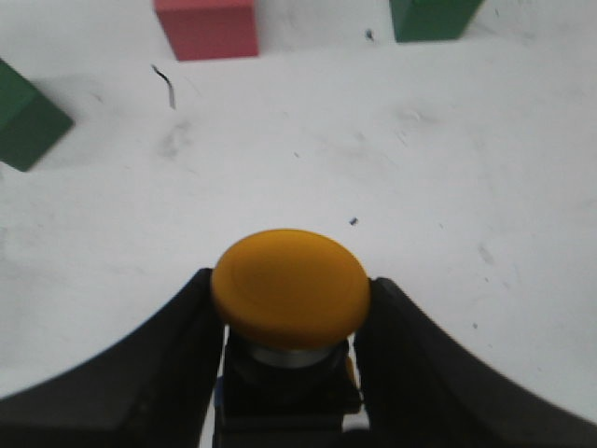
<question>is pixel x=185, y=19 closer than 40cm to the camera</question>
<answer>yes</answer>
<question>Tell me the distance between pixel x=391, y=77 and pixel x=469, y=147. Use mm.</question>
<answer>about 77mm</answer>
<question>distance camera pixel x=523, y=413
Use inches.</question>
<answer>about 2.6in</answer>
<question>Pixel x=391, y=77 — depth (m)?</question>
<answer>about 0.340m</answer>
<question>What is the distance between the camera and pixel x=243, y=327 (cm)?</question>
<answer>about 9.4cm</answer>
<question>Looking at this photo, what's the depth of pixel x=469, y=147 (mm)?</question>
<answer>about 331mm</answer>
